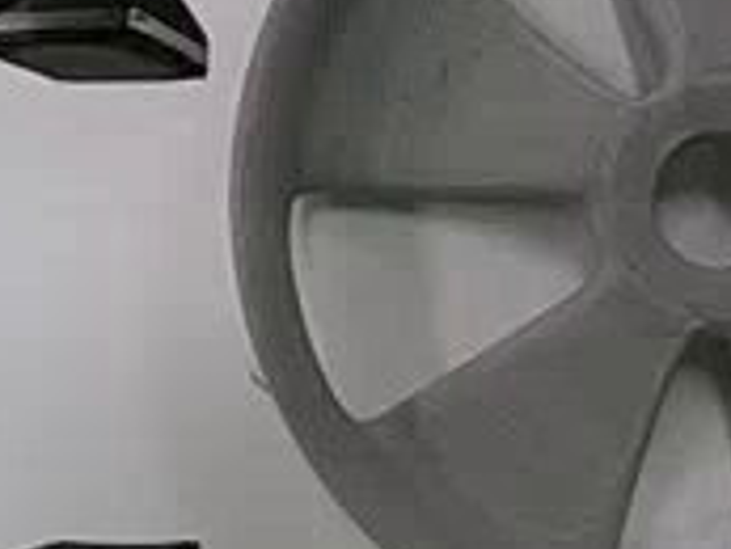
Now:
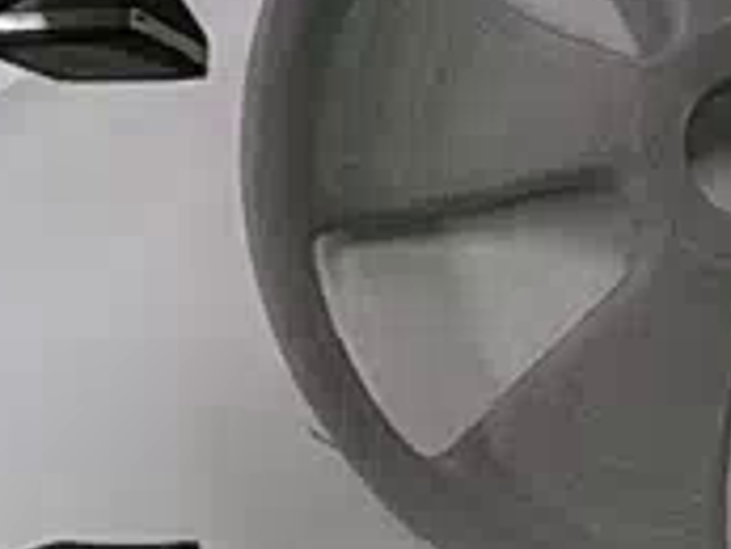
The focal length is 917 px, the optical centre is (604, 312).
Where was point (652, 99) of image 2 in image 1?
[633, 138]
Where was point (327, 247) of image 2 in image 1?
[305, 208]
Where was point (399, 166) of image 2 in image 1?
[387, 147]
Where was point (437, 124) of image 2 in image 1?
[431, 116]
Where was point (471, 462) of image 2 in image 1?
[398, 434]
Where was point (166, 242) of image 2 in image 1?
[155, 170]
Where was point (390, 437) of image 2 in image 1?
[327, 399]
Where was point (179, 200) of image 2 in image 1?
[175, 132]
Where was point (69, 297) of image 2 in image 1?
[52, 203]
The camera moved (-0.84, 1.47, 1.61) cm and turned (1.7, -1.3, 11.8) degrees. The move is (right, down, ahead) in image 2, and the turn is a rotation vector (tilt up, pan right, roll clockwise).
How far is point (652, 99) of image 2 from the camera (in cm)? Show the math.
Match in image 1: (633, 138)
Lens distortion: small
Corrected for the turn = (633, 138) rotated by (-1.7, 1.3, -11.8) degrees = (620, 161)
Disparity in y = 161 - 99 = 62 px
Pixels from centre = 161 - 312 = -151 px
Depth = (focal length × move down - pixels from centre × move ahead) / disparity = (917 × 1.47 - (-151) × 1.61) / 62 = (1347.99 - (-243.11)) / 62 = 1591.1 / 62 = 25.7 cm
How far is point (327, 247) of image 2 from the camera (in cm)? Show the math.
Match in image 1: (305, 208)
Lens distortion: small
Corrected for the turn = (305, 208) rotated by (-1.7, 1.3, -11.8) degrees = (316, 296)
Disparity in y = 296 - 247 = 49 px
Pixels from centre = 296 - 312 = -16 px
Depth = (focal length × move down - pixels from centre × move ahead) / disparity = (917 × 1.47 - (-16) × 1.61) / 49 = (1347.99 - (-25.76)) / 49 = 1373.75 / 49 = 28.0 cm
